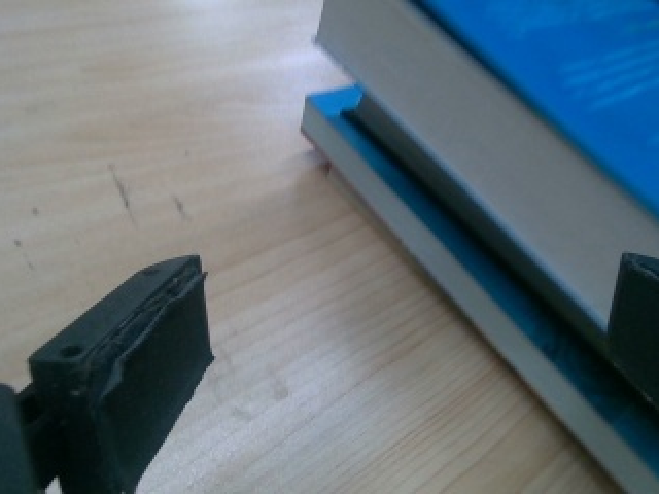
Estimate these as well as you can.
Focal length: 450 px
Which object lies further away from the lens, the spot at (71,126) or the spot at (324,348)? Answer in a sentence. Between the spot at (71,126) and the spot at (324,348), the object deeper in the scene is the spot at (71,126).
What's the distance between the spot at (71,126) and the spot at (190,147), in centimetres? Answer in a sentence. The 3D distance between the spot at (71,126) and the spot at (190,147) comes to 6 cm.
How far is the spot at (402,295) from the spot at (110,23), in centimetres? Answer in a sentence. Going straight from the spot at (402,295) to the spot at (110,23) covers 26 cm.
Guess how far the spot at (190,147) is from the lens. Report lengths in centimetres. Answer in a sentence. Relative to the camera, the spot at (190,147) sits at a depth of 24 cm.
